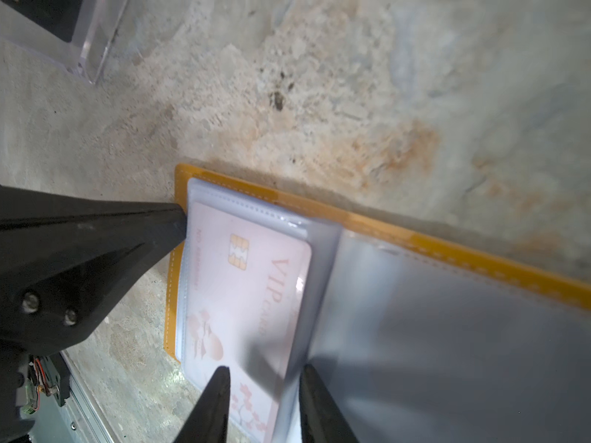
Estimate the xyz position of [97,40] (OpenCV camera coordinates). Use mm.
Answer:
(-110, -94, 130)

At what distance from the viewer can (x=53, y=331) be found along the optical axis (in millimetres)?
88

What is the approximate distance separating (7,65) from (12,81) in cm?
1.4

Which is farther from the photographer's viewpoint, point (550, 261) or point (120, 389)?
point (120, 389)

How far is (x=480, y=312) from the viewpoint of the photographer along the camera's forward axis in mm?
66

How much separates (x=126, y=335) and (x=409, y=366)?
0.20 meters

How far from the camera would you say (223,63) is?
0.10m

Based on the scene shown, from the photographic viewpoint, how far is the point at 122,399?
195 mm

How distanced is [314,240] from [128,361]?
0.20 m

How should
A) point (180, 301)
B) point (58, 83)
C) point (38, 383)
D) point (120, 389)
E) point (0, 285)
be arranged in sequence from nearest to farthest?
point (0, 285) < point (180, 301) < point (58, 83) < point (120, 389) < point (38, 383)

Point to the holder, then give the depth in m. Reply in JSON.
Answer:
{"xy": [455, 247], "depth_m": 0.070}

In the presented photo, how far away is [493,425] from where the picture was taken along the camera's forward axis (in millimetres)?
66

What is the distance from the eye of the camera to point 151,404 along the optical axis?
6.64 inches

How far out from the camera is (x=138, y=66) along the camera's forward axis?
0.399ft

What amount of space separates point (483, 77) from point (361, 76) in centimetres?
2.8

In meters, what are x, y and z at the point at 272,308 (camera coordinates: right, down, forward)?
(-0.009, 0.029, 0.085)

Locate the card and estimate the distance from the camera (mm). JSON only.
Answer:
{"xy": [245, 291], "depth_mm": 90}

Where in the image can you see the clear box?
(89, 54)

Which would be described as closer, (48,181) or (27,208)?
(27,208)

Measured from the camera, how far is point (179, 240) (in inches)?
4.29
